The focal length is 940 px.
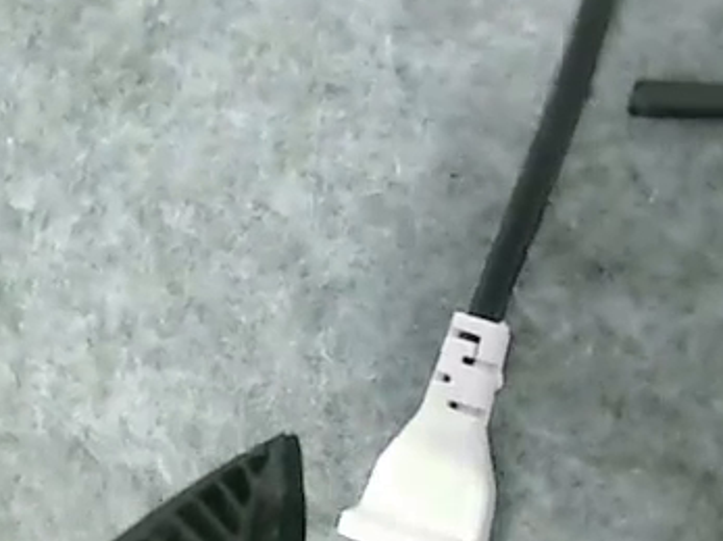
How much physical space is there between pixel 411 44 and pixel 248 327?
5.5 centimetres

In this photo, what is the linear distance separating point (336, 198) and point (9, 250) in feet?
0.23

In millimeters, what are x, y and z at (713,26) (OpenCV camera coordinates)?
(51, -35, 137)

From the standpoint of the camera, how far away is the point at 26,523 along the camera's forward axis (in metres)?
0.18

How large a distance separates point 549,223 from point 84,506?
0.322 ft

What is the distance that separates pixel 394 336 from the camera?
0.15 meters

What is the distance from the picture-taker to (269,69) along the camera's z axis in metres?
0.16

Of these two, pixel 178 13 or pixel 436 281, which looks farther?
pixel 178 13

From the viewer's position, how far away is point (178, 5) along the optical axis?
0.17m

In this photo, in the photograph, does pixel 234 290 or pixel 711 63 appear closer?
pixel 711 63

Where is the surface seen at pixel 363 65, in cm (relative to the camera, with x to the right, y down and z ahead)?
(0.0, -3.4, 15.8)

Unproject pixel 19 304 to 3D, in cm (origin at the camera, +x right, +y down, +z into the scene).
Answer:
(-6.5, 0.7, 18.1)

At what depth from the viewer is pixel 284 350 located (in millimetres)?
160

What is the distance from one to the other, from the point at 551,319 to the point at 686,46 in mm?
44

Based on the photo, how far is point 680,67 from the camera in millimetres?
138

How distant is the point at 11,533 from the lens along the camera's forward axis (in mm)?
177

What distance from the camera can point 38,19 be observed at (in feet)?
0.60

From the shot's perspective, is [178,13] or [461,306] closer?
[461,306]

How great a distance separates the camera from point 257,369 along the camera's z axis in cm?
16.1

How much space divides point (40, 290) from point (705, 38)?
124mm
